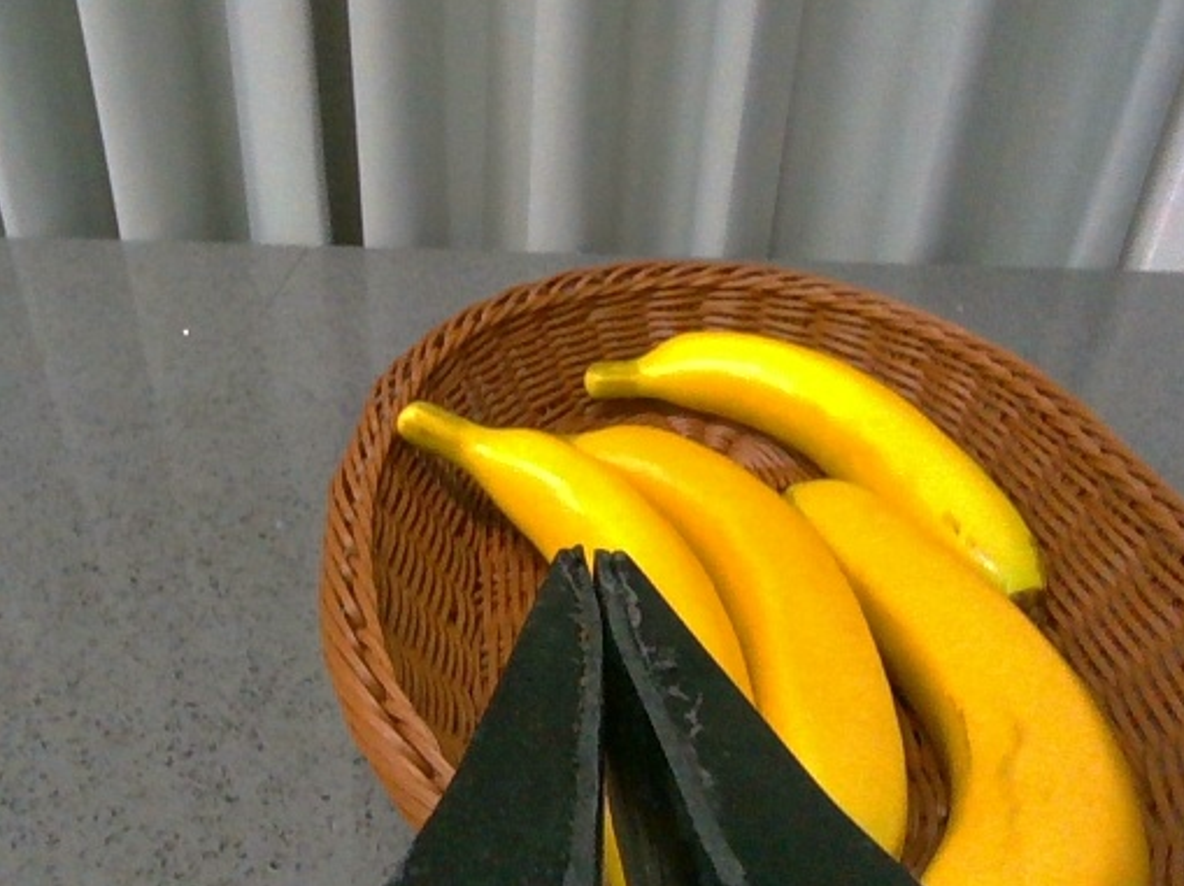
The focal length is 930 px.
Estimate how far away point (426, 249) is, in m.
0.632
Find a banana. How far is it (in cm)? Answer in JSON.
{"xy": [778, 387], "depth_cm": 38.7}
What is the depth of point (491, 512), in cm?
35.9
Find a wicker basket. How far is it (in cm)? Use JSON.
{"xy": [431, 577], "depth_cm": 30.5}
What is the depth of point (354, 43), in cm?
58.7
